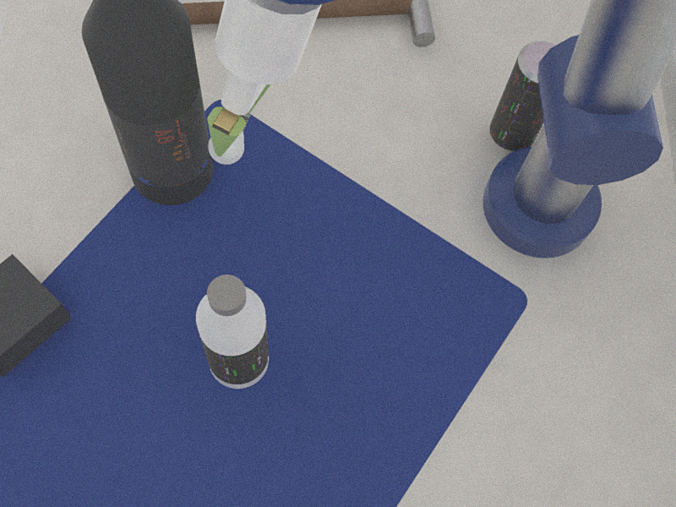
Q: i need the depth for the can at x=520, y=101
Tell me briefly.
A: Around 83.7 centimeters.
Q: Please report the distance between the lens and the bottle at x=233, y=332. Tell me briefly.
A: It's 66.4 centimeters away.
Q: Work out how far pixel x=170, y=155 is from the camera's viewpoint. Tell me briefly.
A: Around 77.9 centimeters.
